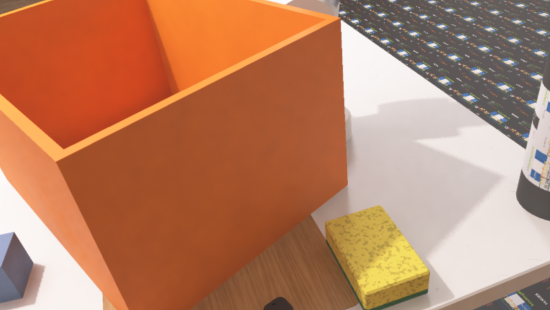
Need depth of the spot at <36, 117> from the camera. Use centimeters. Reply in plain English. The spot at <36, 117> is at a depth of 70.0 cm.
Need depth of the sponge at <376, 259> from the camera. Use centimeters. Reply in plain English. The sponge at <376, 259> is at a depth of 46.6 cm.
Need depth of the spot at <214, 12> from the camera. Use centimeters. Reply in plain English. The spot at <214, 12> is at a depth of 62.5 cm.
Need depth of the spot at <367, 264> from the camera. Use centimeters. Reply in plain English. The spot at <367, 264> is at a depth of 46.3 cm.
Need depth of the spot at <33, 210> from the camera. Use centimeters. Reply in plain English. The spot at <33, 210> is at a depth of 63.9 cm.
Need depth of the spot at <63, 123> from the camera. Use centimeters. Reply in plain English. The spot at <63, 123> is at a depth of 73.1 cm.
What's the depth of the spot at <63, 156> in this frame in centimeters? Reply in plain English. The spot at <63, 156> lies at roughly 33.5 cm from the camera.
